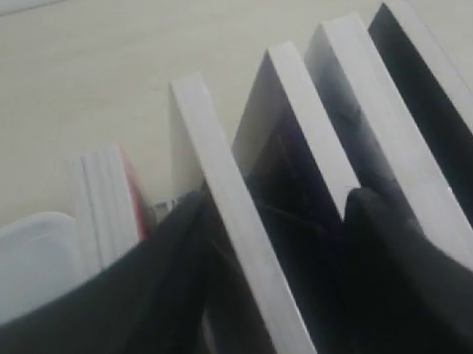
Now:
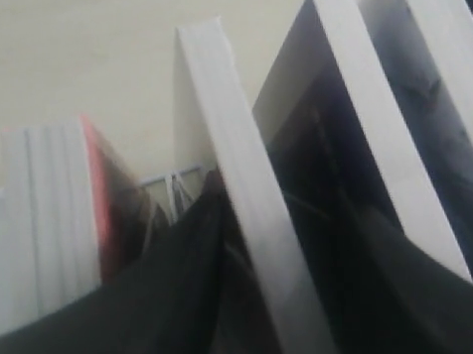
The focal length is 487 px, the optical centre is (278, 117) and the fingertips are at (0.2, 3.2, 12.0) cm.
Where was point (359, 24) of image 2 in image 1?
[304, 74]
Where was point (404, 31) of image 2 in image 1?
[337, 80]
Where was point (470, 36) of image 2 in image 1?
[385, 83]
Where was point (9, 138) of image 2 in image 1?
[70, 162]
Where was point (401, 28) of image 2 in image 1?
[335, 78]
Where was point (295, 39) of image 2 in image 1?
[261, 85]
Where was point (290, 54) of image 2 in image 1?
[259, 96]
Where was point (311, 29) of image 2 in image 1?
[270, 78]
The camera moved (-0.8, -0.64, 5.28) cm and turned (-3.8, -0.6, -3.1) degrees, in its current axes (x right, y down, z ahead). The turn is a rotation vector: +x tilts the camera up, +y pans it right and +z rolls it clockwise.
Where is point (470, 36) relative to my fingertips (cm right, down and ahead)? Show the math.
Match in image 1: (385, 83)
Lens distortion: small
Without the rotation = (385, 83) rotated by (3.8, 0.6, 3.1) degrees = (394, 56)
Shift in x = 394 - 470 = -76 px
Pixels from centre = 394 - 278 = 116 px
Depth = (focal length * move right - pixels from centre * move ahead) / shift = (487 * (-0.8) - 116 * 5.28) / (-76) = (-389.6 - 612.48) / (-76) = -1002.08 / (-76) = 13.2 cm
Right of the camera = (x - centre x) * depth / focal length = (470 - 278) * 13.2 / 487 = 5.2 cm
Down from the camera = (y - centre y) * depth / focal length = (36 - 117) * 13.2 / 487 = -2.2 cm
Offset = (right, down, depth) - fingertips = (5.2, -2.2, 13.2) - (0.2, 3.2, 12.0) = (5.0, -5.4, 1.2) cm
If I closed now, would that point be between the fingertips? no
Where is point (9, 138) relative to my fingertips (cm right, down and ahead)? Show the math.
Match in image 1: (70, 162)
Lens distortion: small
Without the rotation = (70, 162) rotated by (3.8, 0.6, 3.1) degrees = (75, 118)
Shift in x = 75 - 9 = 66 px
Pixels from centre = 75 - 278 = -203 px
Depth = (focal length * move right - pixels from centre * move ahead) / shift = (487 * (-0.8) - (-203) * 5.28) / 66 = (-389.6 - (-1071.84)) / 66 = 682.24 / 66 = 10.3 cm
Right of the camera = (x - centre x) * depth / focal length = (9 - 278) * 10.3 / 487 = -5.7 cm
Down from the camera = (y - centre y) * depth / focal length = (138 - 117) * 10.3 / 487 = 0.4 cm
Offset = (right, down, depth) - fingertips = (-5.7, 0.4, 10.3) - (0.2, 3.2, 12.0) = (-5.9, -2.8, -1.7) cm
If I closed now, would that point be between the fingertips? no
